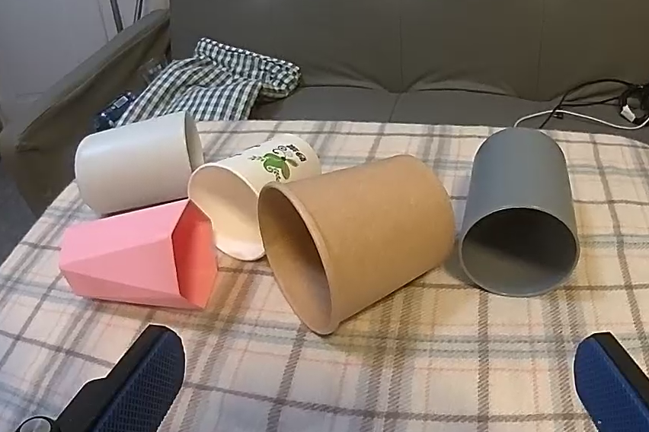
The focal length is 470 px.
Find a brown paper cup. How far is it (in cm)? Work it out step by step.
Location: (356, 230)
Opposite edges: (343, 169), (376, 301)
Span in the image = sqrt((376 - 343)^2 + (301 - 169)^2) = 136 px
Actual span: about 7.2 cm
Depth = focal length * actual span / span in the image = 470 * 7.2 / 136 = 24.9 cm
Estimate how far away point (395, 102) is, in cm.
94.3
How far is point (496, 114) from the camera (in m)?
0.89
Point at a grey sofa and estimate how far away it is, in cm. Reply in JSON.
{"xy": [420, 20], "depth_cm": 92.9}
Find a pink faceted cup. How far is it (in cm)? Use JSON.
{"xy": [139, 256], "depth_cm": 24.4}
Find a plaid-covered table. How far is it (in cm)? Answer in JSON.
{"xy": [382, 408], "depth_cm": 22.2}
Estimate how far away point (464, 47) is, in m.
0.94
